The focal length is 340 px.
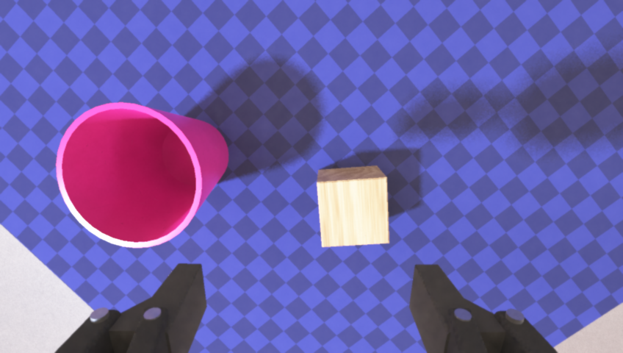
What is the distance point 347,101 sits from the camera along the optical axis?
0.26m

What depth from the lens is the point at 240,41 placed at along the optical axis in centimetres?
25.6

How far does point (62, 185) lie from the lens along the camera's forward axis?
7.32 inches

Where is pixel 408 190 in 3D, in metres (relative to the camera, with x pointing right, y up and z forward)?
(0.078, -0.012, 0.274)

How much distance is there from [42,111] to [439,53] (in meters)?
0.32

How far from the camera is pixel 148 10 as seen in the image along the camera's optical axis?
0.26m

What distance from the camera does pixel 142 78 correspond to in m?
0.27

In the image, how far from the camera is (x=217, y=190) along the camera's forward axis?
0.922ft

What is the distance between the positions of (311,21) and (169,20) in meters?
0.11

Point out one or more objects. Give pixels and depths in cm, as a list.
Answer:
- cube (353,206): 23.0 cm
- cup (138,171): 24.4 cm

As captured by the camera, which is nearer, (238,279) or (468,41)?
(468,41)

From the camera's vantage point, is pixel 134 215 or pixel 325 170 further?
pixel 325 170

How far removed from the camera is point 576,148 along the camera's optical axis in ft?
0.86

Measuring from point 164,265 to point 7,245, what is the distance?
148.2 cm

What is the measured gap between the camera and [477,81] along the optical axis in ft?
0.84

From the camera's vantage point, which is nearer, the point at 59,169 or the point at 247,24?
the point at 59,169

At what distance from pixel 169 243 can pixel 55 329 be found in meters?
1.54

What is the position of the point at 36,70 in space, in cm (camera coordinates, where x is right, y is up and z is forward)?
(-21.7, 8.3, 26.7)
